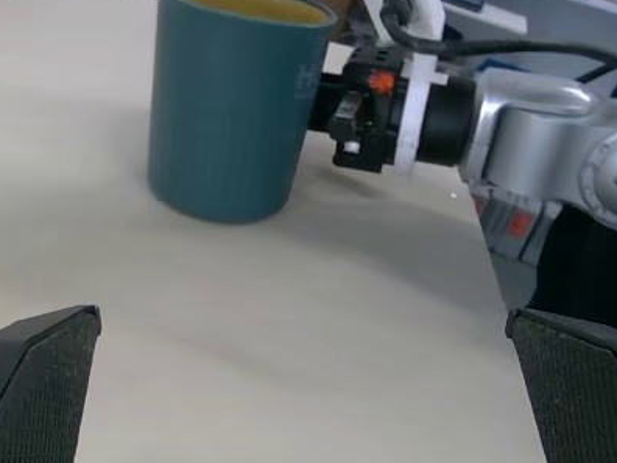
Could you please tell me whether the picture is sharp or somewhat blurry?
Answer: The picture is somewhat blurry, with soft detail throughout.
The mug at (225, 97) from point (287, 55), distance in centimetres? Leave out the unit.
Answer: 3.3
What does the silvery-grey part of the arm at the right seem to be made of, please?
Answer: It seems to be made of metal, with a smooth, silvery finish.
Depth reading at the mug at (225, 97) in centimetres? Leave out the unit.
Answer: 28.0
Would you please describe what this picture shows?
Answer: A teal cup-like container with a yellowish inside stands on a pale surface beside another robot arm with a black gripper, while two dark, ridged gripper fingers show at the lower edges of the view.
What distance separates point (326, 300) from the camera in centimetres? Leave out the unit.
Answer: 27.7
